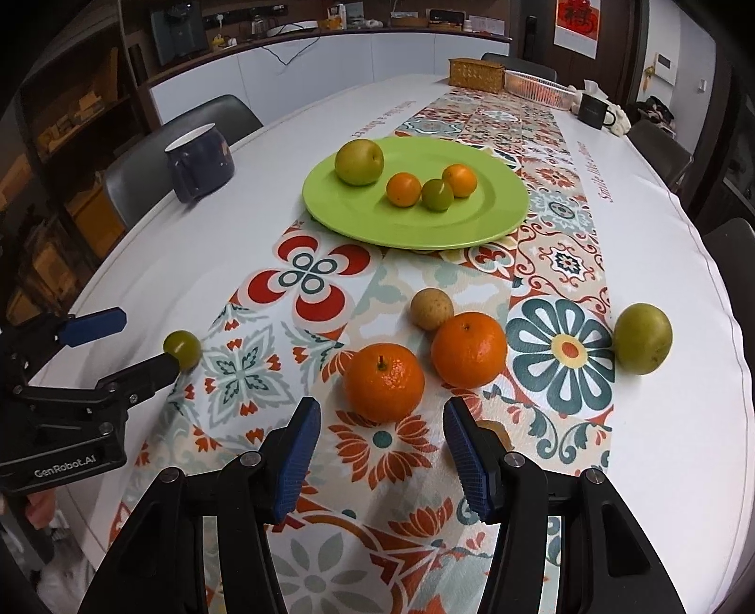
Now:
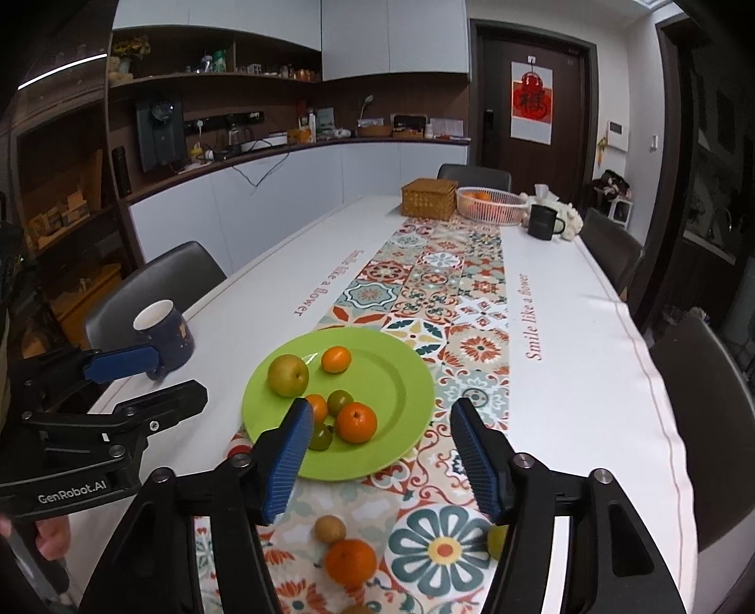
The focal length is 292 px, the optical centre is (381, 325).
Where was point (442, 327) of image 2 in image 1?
[514, 155]
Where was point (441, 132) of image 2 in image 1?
[481, 28]
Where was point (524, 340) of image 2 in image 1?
[594, 184]
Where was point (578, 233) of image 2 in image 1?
[626, 133]
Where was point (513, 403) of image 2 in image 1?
[596, 225]
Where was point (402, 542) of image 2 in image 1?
[521, 335]
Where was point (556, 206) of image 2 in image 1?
[606, 101]
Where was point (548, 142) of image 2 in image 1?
[592, 56]
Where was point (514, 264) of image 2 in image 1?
[570, 133]
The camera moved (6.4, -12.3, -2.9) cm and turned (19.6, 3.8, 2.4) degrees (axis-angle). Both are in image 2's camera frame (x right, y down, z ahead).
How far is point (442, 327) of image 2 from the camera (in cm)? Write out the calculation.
Match in image 1: (514, 155)
Lens distortion: too large to triangulate
Estimated depth ≈ 43.4 cm
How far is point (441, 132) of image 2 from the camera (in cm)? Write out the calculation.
Match in image 1: (481, 28)
Lens distortion: too large to triangulate
Estimated depth ≈ 172.5 cm
